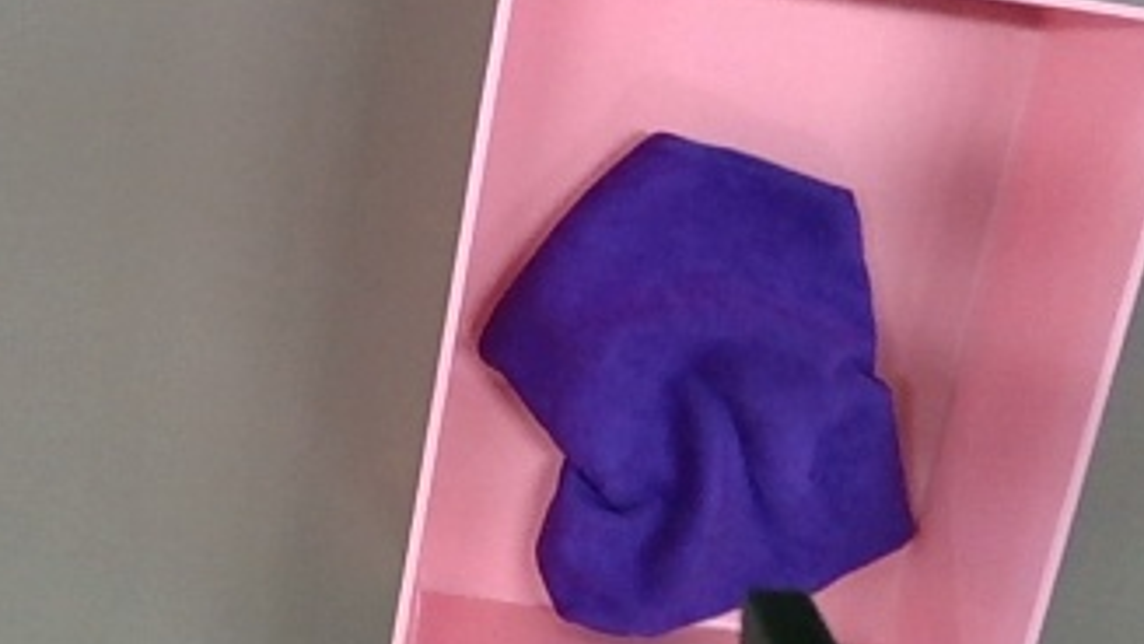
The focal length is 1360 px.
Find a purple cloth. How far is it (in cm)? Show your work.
Location: (683, 330)
Opposite edges: (538, 416), (872, 325)
Apparent size = sqrt((872 - 538)^2 + (416 - 325)^2) = 346 px
Actual size ≈ 14.5 cm
Depth = focal length * actual size / apparent size = 1360 * 14.5 / 346 = 57.0 cm
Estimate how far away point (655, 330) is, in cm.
55.9
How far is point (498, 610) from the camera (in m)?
0.604
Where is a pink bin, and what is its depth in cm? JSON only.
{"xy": [1002, 127], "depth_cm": 56.7}
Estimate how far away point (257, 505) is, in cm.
59.8
